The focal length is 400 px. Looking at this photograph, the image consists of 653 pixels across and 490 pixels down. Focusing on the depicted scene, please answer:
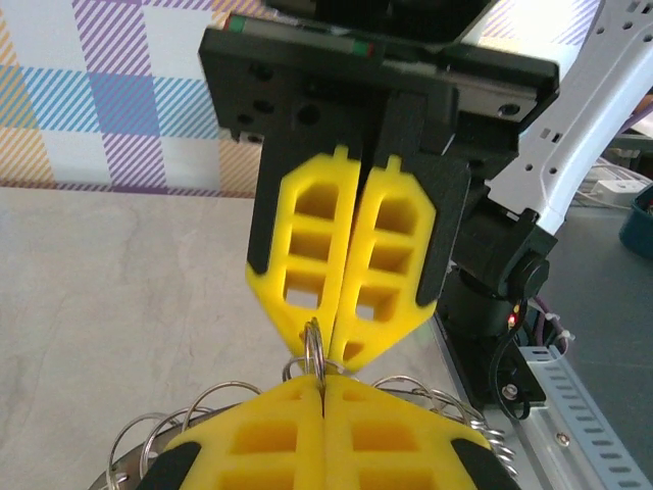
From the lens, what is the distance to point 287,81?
4.19 inches

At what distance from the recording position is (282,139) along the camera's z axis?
0.336ft

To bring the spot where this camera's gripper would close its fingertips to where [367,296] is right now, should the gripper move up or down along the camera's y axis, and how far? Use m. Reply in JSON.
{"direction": "up", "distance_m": 0.022}

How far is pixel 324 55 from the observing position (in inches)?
4.08

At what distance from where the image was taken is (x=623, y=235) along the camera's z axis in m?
0.61

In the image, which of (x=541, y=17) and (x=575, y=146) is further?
(x=541, y=17)

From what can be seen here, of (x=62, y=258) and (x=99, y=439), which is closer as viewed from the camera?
(x=99, y=439)

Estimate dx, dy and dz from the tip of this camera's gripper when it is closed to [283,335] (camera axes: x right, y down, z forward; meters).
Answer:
(-0.011, -0.012, 0.013)

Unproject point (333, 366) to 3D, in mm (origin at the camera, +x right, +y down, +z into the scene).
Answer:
(3, 32, 106)

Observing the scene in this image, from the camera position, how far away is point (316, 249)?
0.11 meters

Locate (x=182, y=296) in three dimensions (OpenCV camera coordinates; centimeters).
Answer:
(-15.2, 5.5, 43.8)

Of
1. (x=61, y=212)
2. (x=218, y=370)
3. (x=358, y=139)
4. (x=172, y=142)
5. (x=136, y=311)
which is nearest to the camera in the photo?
(x=358, y=139)

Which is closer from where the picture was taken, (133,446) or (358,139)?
(358,139)

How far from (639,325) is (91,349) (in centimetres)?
58.8

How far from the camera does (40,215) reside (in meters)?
0.54

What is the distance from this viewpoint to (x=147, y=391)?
0.34 meters

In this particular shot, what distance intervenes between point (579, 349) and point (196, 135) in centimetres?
58.0

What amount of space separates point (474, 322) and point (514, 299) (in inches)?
1.99

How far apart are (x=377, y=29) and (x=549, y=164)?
27.0 cm

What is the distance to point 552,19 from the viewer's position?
1.819 feet

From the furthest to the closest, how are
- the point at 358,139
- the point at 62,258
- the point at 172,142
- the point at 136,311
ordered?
the point at 172,142, the point at 62,258, the point at 136,311, the point at 358,139

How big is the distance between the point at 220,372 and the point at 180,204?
1.037ft

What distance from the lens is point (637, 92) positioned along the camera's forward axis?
0.30m

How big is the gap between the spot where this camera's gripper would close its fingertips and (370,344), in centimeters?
2.0

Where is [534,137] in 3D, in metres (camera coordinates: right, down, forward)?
(0.176, -0.090, 0.327)

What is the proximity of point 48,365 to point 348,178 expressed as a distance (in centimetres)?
37.2

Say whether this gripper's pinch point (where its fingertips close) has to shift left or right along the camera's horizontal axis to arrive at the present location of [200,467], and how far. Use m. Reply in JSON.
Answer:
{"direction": "left", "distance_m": 0.018}
